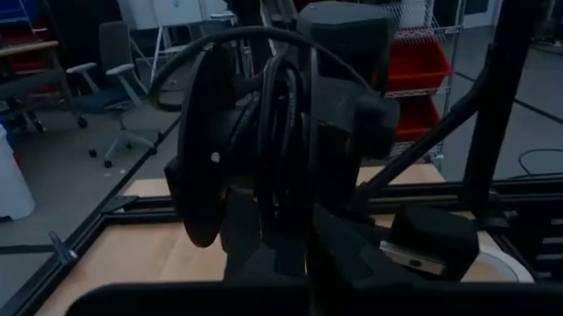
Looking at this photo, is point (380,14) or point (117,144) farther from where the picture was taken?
Point (117,144)

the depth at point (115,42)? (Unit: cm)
268.2 centimeters

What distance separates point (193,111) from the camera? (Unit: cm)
11.3 centimeters

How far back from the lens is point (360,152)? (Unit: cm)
18.0 centimeters

